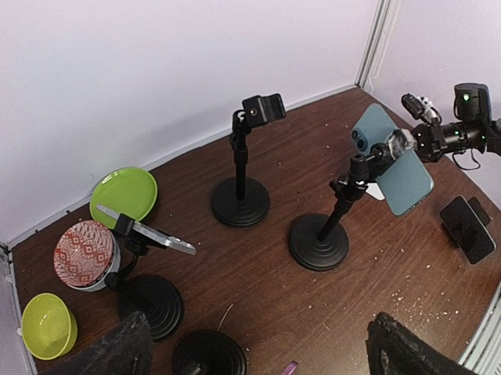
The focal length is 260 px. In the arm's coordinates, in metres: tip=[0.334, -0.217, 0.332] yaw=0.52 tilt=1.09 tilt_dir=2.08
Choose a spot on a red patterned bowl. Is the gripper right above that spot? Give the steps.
Red patterned bowl: pixel (84, 251)
Going straight down, the gripper lands at: (251, 360)
Error right in the picture: about -0.304 m
Error up in the picture: about 0.144 m
Picture right, in the arm's axes = (cos(yaw), sin(yaw)) = (cos(0.52), sin(0.52)) = (0.868, 0.497)
Picture up, in the arm's axes = (-sin(yaw), cos(yaw)) = (-0.497, 0.868)
Move = error right * picture right + error up * picture up = -0.304 * (0.868, 0.497) + 0.144 * (-0.497, 0.868) = (-0.335, -0.026) m
Target = tip + move = (0.334, -0.217) + (-0.335, -0.026) = (-0.001, -0.243) m
Distance to move = sqrt((-0.335)^2 + (-0.026)^2) = 0.336 m
Lined up (within 0.02 m)? 0.336 >= 0.02, so no
